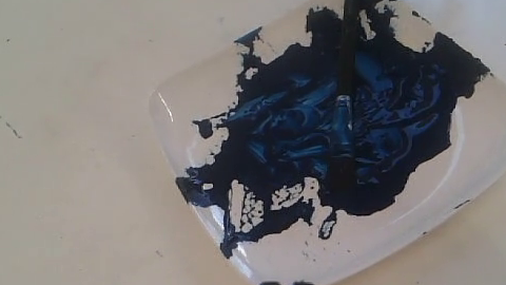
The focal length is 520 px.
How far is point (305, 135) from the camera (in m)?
0.405
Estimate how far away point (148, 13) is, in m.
0.534
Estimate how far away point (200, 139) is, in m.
0.420
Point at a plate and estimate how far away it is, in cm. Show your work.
Position in the image: (492, 132)
Edges: (202, 222), (458, 45)
Span in pixels = sqrt((458 - 202)**2 + (222 - 45)**2) = 311 px
Actual span ~ 24.0 cm
Distance = focal length * actual span / span in pixels = 520 * 24.0 / 311 = 40.1 cm
